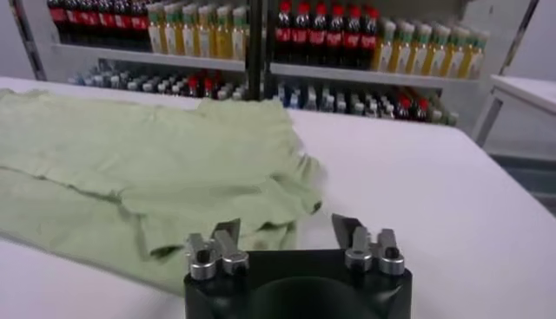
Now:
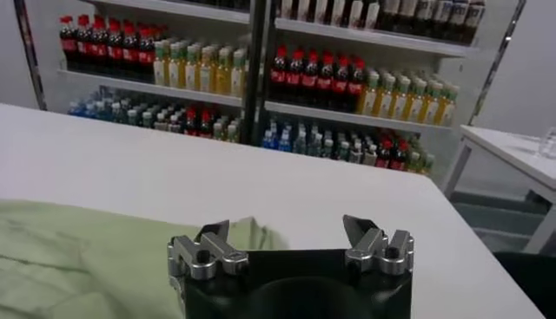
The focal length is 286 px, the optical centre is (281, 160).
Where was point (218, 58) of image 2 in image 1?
[217, 18]
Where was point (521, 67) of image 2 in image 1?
out of view
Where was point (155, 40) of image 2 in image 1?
[147, 3]
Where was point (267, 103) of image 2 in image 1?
[272, 65]
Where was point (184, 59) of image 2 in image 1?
[181, 22]
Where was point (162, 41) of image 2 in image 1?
[155, 3]
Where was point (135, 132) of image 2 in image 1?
[122, 96]
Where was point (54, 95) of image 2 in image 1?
[52, 73]
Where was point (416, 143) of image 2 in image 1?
[437, 101]
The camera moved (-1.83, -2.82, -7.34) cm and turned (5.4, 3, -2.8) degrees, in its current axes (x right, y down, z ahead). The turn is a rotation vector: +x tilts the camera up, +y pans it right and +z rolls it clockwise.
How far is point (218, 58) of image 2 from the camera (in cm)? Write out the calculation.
Match in image 1: (217, 18)
Lens distortion: small
With the camera's turn undone = (217, 18) rotated by (-5.4, -3, 2.8) degrees = (210, 46)
Disparity in y = 46 - 58 = -12 px
Pixels from centre = 46 - 160 = -114 px
Depth = (focal length * move down - pixels from centre * move ahead) / disparity = (286 * (-2.82) - (-114) * (-7.34)) / (-12) = (-806.52 - 836.76) / (-12) = -1643.28 / (-12) = 136.9 cm
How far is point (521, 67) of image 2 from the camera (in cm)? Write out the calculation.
Match in image 1: out of view, so can't triangulate
Estimated depth ~ 172.3 cm
